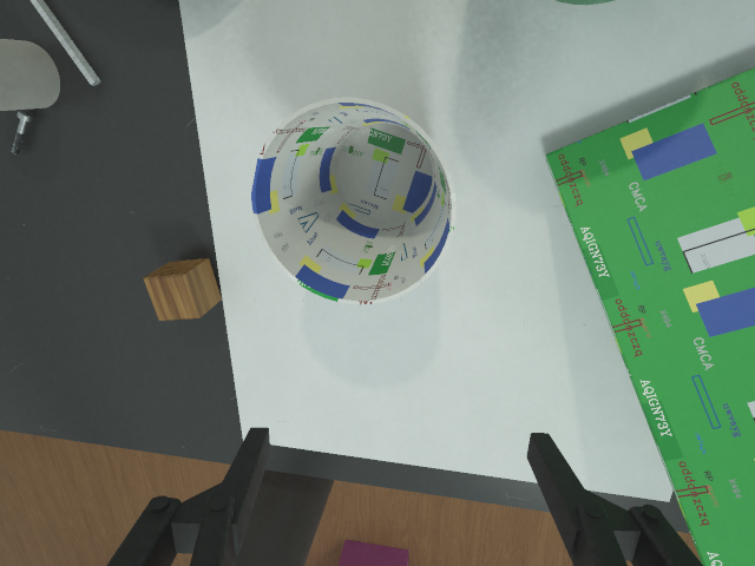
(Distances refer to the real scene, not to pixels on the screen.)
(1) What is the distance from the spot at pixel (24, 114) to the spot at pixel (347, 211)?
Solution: ~19.2 centimetres.
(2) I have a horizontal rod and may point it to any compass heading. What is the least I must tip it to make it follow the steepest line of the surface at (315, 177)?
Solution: ~80°.
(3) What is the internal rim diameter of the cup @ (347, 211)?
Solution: ~7.3 centimetres.
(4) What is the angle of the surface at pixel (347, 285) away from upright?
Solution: ~9°.
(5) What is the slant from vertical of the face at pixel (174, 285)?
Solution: ~90°.
